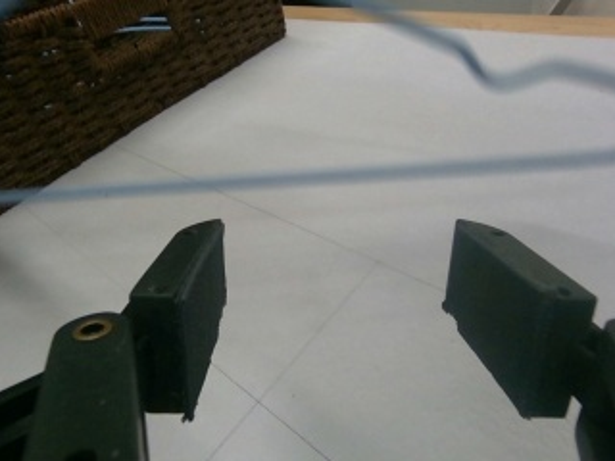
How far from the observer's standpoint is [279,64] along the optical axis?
437 mm

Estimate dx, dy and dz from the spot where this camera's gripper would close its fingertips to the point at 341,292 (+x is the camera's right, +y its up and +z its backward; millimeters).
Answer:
(10, -25, -99)

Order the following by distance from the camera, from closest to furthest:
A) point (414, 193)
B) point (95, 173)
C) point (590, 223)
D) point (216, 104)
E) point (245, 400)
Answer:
point (245, 400), point (590, 223), point (414, 193), point (95, 173), point (216, 104)

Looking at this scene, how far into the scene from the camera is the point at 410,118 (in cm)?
31.6

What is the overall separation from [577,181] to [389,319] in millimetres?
140

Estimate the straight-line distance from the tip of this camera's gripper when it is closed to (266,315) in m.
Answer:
0.11

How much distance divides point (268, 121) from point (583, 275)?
0.25 m

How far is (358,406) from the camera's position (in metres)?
0.17

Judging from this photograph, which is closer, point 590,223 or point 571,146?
point 590,223

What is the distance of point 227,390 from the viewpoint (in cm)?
18.4

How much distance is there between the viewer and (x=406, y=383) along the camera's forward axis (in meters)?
0.17

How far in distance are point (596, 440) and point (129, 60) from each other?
1.314 feet

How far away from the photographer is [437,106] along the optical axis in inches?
12.63

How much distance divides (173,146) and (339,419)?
26.8cm

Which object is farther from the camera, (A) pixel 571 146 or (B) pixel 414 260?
(A) pixel 571 146

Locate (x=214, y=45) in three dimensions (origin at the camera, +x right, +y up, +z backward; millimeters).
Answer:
(-96, 191, -425)

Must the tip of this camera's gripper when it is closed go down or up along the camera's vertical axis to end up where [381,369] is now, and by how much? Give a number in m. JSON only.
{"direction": "down", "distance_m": 0.053}

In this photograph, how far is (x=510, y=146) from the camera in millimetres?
269

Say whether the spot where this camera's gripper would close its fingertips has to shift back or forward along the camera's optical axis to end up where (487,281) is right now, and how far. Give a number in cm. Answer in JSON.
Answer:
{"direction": "back", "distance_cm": 2.6}

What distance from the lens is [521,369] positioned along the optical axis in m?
0.07

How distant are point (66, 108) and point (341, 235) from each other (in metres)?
0.26

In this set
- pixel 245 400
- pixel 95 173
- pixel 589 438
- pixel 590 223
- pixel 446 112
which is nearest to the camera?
pixel 589 438

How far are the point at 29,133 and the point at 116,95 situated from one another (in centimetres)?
8.0

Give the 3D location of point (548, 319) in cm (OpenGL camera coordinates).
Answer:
(4.0, -1.5, -6.9)

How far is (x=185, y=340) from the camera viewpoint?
0.07 m

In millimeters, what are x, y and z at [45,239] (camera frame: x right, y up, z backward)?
(-187, -6, -292)

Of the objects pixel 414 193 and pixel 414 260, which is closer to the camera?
pixel 414 260
